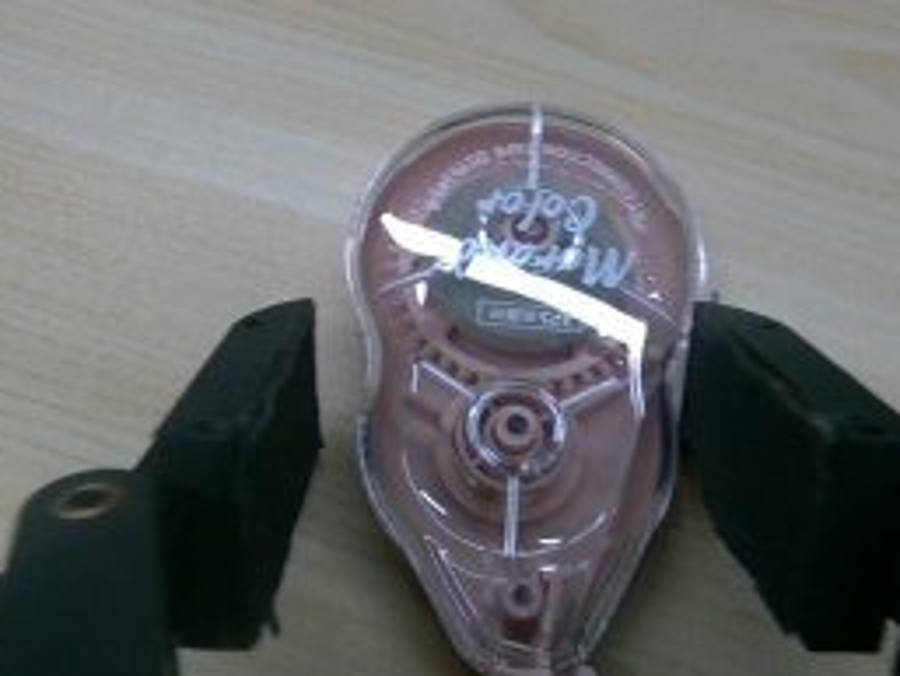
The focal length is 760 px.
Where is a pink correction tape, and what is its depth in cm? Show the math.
Position in the image: (527, 260)
Edge pixels: (365, 416), (674, 416)
Size in the image = 674 − 365 = 309 px
True size ≈ 4.0 cm
Depth = focal length × true size / size in the image = 760 × 4.0 / 309 = 9.8 cm
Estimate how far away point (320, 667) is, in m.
0.10
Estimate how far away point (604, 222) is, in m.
0.11
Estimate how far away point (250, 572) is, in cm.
6.7
